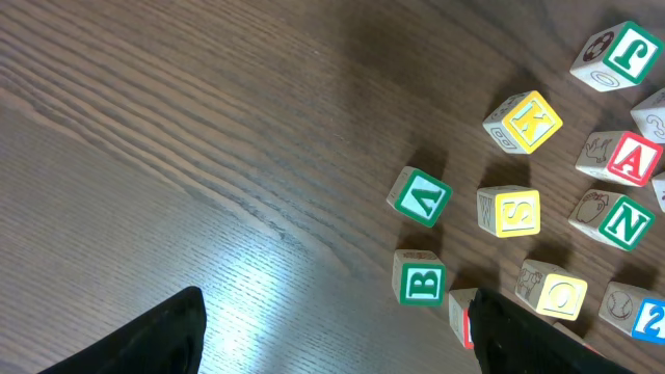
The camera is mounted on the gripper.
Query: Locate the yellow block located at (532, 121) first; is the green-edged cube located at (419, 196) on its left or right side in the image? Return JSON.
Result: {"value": "left"}
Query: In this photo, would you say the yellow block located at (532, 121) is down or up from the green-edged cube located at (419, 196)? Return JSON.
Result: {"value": "up"}
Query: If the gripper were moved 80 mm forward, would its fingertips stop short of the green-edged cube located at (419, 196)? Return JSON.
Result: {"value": true}
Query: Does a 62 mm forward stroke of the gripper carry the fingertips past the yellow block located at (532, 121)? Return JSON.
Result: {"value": false}
